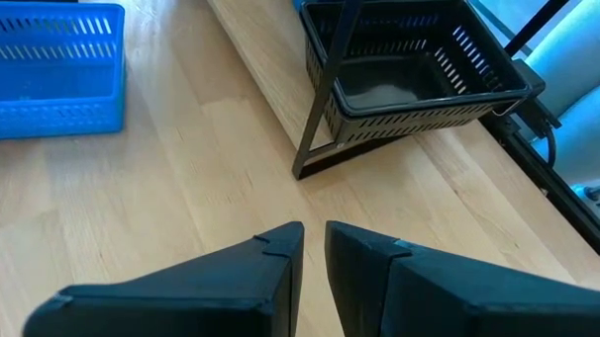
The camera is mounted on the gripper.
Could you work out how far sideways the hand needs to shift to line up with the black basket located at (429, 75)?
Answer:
About 130 millimeters right.
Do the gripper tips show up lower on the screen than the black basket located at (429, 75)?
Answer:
Yes.
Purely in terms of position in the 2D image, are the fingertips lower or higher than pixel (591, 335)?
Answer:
The fingertips are higher in the 2D image.
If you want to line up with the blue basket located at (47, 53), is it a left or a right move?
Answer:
I'd say left.
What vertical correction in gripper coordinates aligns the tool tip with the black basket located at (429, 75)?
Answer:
It's 47 millimeters up in the gripper's frame.
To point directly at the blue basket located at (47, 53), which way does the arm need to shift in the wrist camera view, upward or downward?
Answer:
In the picture, up.
